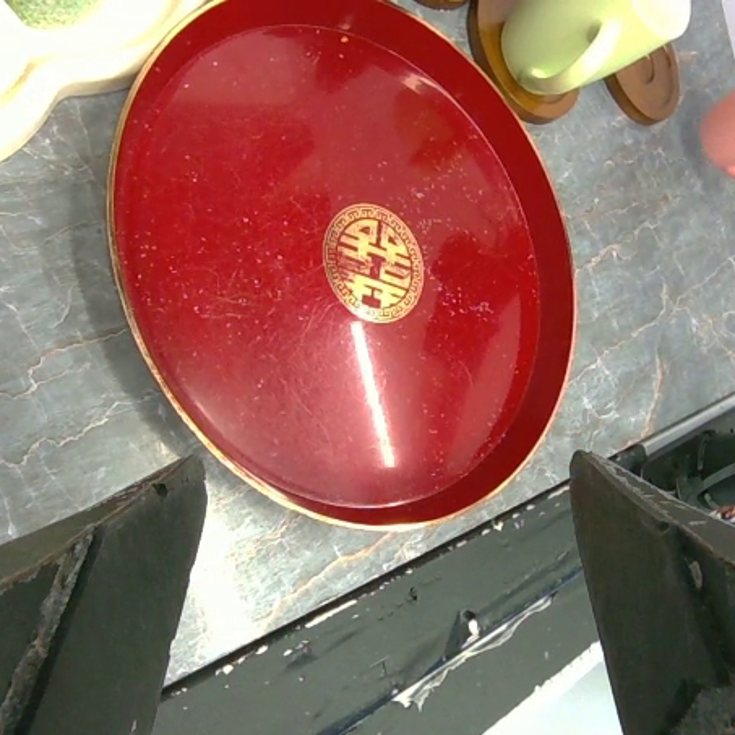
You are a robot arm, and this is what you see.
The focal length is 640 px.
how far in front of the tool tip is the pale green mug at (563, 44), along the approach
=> approx. 34.9 cm
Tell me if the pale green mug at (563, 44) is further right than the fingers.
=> yes
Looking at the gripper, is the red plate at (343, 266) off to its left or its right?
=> left
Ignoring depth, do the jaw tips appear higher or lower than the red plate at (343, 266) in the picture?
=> lower
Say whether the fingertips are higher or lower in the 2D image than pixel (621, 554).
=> higher
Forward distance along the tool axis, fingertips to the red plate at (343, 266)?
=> approx. 20.4 cm
